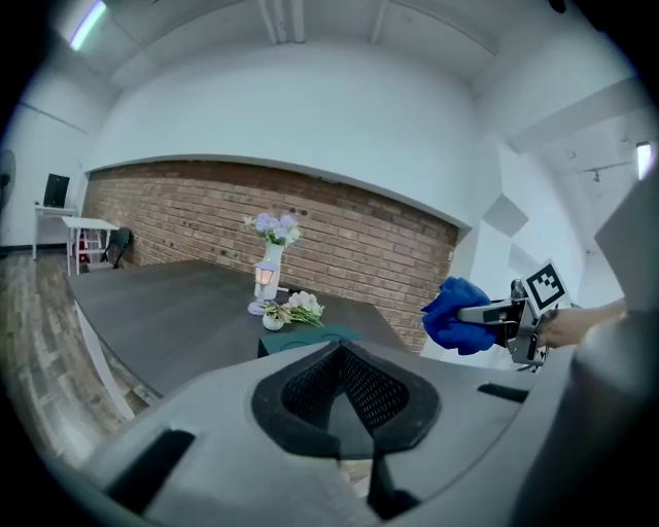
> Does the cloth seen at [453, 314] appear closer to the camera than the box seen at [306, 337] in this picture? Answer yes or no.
Yes.
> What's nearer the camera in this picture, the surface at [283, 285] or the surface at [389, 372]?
The surface at [389, 372].
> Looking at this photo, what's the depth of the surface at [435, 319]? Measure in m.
0.242 metres.
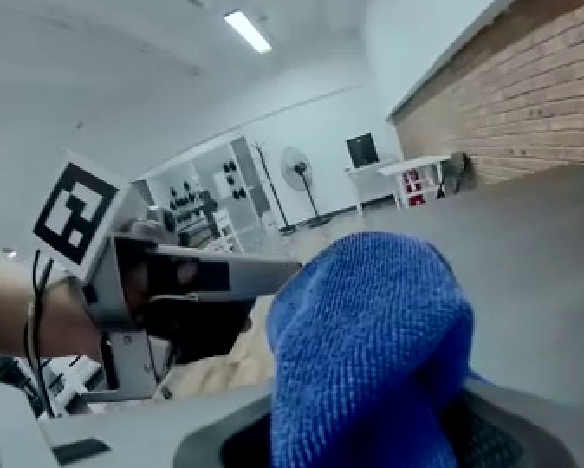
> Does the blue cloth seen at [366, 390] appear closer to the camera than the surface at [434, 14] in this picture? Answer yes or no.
Yes.
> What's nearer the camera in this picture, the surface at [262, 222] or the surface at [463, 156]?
The surface at [463, 156].
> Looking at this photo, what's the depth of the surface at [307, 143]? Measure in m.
4.466 metres.
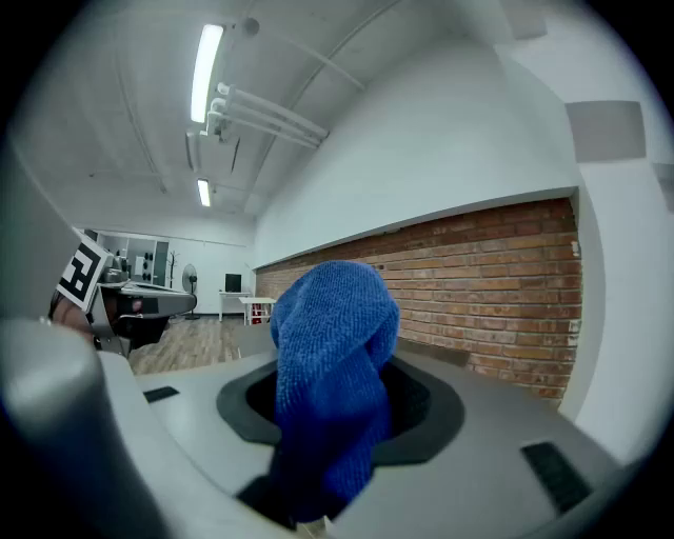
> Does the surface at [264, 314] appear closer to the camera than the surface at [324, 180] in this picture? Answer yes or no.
No.
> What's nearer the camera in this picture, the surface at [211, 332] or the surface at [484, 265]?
The surface at [484, 265].
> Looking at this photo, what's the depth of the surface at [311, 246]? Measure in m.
1.532 metres.
